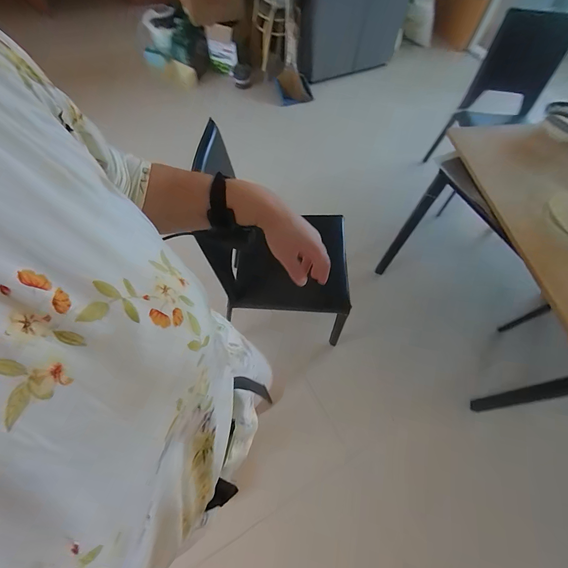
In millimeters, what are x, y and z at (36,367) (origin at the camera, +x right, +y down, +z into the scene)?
(-116, 39, 152)

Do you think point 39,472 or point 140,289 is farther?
point 140,289

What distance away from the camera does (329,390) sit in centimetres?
115.4

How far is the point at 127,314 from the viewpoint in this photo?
18.5cm

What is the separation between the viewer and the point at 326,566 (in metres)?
0.907

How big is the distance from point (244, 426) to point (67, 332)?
35.9 centimetres

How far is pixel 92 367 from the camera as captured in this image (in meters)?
0.173

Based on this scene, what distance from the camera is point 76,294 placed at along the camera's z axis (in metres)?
0.167

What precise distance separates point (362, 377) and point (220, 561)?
2.252 ft

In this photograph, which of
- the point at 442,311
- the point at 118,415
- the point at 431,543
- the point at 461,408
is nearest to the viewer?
the point at 118,415

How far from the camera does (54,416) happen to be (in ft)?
0.526

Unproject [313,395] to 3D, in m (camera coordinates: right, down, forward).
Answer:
(0.110, 0.406, 1.145)

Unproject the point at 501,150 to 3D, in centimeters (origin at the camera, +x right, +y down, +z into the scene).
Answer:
(88.8, -54.7, 117.3)

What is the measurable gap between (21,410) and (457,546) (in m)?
1.210

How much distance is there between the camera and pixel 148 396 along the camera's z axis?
0.196 m

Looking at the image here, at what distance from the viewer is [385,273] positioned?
5.139 ft

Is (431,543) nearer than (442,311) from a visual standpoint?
Yes

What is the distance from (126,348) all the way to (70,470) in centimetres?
6.2

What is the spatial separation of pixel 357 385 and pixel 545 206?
0.859 metres

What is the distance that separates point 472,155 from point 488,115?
819 millimetres

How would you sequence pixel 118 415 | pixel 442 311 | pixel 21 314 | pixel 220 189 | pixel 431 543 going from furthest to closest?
pixel 442 311, pixel 431 543, pixel 220 189, pixel 118 415, pixel 21 314

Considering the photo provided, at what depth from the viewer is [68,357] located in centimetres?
16.4

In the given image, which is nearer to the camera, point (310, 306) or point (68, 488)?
point (68, 488)
